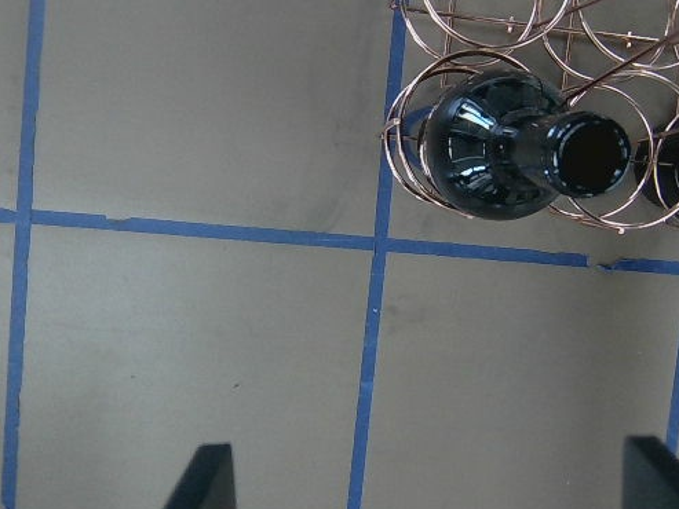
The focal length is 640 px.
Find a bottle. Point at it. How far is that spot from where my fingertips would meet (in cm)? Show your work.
Where the fingertips would meet: at (424, 455), depth ≈ 16.0 cm
Bottle: at (503, 147), depth ≈ 26.5 cm
Ahead = object depth - fingertip depth = 26.5 - 16.0 = 10.5 cm
Right of the fingertips ≈ 4.0 cm
Down from the fingertips ≈ -8.9 cm
Total distance = sqrt(ahead^2 + right^2 + down^2) = sqrt(10.5^2 + 4.0^2 + (-8.9)^2) = 14.3 cm
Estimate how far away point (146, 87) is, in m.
0.43
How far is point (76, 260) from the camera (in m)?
0.44
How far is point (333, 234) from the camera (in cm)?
45.2
